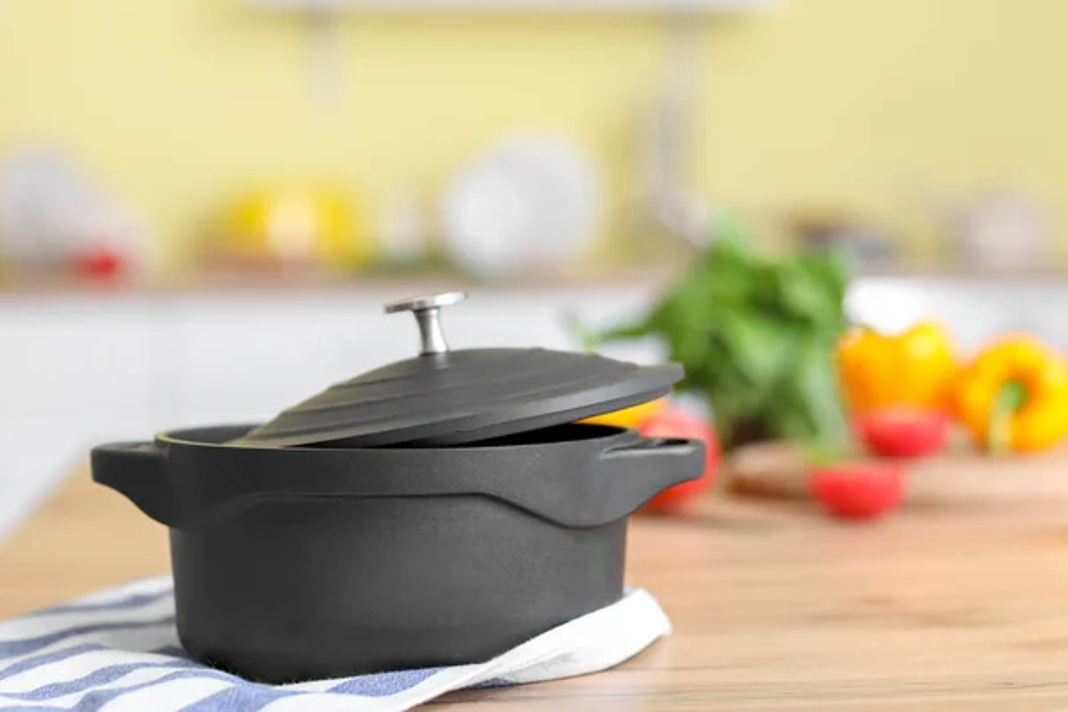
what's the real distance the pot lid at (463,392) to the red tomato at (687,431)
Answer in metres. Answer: 0.569
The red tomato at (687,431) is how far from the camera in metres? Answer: 1.612
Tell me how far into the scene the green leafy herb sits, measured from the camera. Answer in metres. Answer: 1.660
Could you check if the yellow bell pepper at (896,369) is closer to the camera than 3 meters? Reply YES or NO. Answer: YES
